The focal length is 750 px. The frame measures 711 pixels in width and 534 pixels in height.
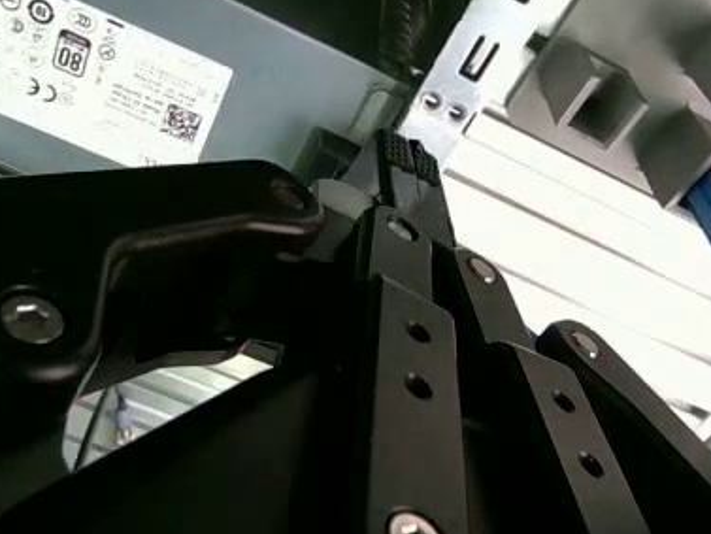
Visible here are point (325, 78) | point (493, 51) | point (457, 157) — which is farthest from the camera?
point (457, 157)

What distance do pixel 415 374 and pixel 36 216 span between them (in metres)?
0.047

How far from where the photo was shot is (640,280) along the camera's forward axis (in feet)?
1.414

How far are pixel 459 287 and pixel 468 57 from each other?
0.265 ft

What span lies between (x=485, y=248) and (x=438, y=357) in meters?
0.336

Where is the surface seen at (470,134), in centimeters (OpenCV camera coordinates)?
(5.9, -6.8, 38.1)

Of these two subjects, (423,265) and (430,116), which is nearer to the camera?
(423,265)

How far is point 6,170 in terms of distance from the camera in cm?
22.2

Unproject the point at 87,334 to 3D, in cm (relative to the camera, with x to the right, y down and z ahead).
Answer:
(-2.7, 0.7, 7.4)

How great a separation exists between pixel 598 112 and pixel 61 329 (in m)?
0.314

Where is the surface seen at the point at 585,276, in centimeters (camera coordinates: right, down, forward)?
(13.2, 0.5, 43.2)

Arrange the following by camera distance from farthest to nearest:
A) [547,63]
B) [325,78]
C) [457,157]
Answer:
[457,157], [547,63], [325,78]

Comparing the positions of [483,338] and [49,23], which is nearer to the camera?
[483,338]

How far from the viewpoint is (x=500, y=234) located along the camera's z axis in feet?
1.368

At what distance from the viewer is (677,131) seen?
360 millimetres

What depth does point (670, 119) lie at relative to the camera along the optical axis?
0.365 meters

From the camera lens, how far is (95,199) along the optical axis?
93mm

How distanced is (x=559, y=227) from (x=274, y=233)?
1.081 ft

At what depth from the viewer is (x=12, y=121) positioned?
0.699ft

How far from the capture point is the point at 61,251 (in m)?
0.082

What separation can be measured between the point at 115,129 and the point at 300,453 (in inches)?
6.27

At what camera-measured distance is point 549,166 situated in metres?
0.390

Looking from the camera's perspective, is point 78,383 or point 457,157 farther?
point 457,157
